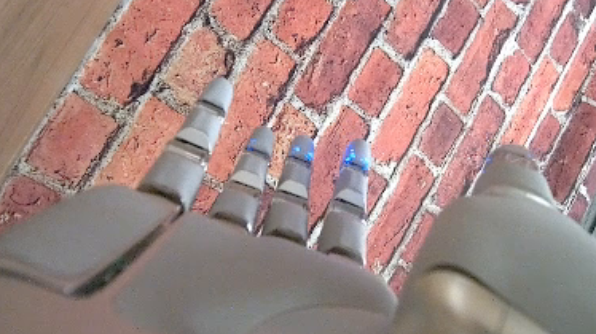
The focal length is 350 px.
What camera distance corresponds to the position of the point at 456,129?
549 millimetres

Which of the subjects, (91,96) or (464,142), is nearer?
(91,96)

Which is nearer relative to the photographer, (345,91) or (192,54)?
(192,54)

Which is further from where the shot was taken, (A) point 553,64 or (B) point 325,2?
(A) point 553,64

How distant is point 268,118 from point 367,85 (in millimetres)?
150

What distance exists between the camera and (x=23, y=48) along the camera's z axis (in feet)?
0.947

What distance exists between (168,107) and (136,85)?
4.1 cm

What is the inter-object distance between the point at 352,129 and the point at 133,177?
28.7cm

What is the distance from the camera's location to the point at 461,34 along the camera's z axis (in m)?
0.534

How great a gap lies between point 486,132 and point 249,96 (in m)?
0.392

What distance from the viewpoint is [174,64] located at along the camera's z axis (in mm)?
428

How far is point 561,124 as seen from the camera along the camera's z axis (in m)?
0.618

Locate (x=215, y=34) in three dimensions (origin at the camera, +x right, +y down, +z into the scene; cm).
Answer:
(-10.0, -15.2, 43.8)

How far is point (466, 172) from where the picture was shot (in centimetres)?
56.3

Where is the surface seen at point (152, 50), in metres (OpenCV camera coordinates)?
(-0.169, -0.127, 0.419)

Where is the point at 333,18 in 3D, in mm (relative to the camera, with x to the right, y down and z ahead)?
(50, -188, 474)

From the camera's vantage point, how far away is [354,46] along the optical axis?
48.7cm

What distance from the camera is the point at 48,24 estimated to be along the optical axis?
0.994 feet

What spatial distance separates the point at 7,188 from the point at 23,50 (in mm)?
180

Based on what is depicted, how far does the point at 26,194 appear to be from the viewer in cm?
40.5

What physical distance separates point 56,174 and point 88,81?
10.1 centimetres

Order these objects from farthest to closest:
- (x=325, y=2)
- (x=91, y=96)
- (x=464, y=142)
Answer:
(x=464, y=142) → (x=325, y=2) → (x=91, y=96)

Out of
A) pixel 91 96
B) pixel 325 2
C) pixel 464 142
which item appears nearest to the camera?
pixel 91 96
